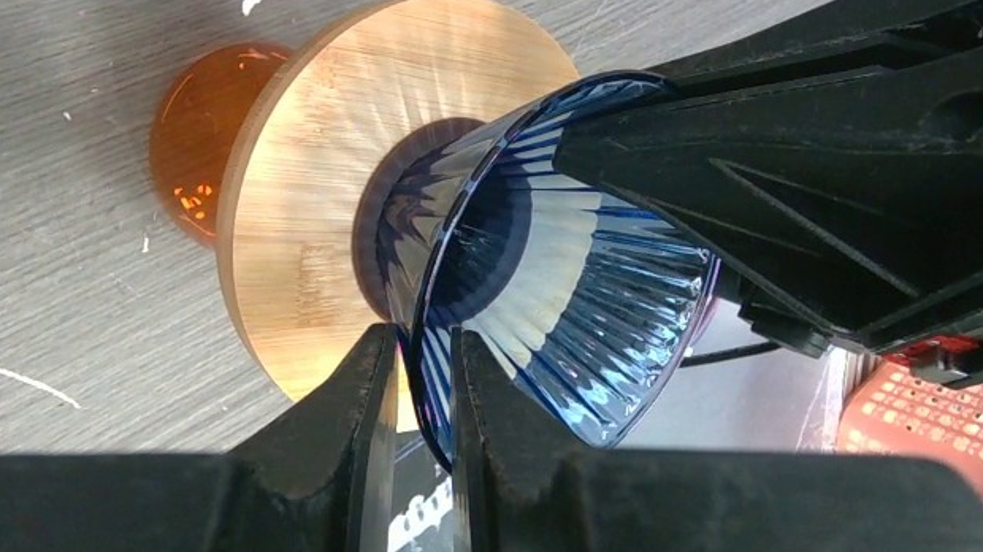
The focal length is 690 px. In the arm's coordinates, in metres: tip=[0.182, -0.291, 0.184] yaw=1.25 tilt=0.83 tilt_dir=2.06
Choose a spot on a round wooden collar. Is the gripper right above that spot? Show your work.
Round wooden collar: pixel (311, 192)
Where the gripper would land: (350, 306)
Gap right in the picture ~ -0.009 m
Gap up in the picture ~ 0.030 m
Picture right, in the arm's axes = (cos(yaw), sin(yaw)) = (cos(1.25), sin(1.25)) = (0.315, 0.949)
Picture up, in the arm's axes = (-sin(yaw), cos(yaw)) = (-0.949, 0.315)
Move = gap right * picture right + gap up * picture up = -0.009 * (0.315, 0.949) + 0.030 * (-0.949, 0.315) = (-0.031, 0.001) m
Target = tip + move = (0.182, -0.291) + (-0.031, 0.001) = (0.151, -0.290) m
Length of the move = sqrt((-0.031)**2 + 0.001**2) = 0.031 m
Lined up (within 0.02 m)? 0.031 >= 0.02, so no
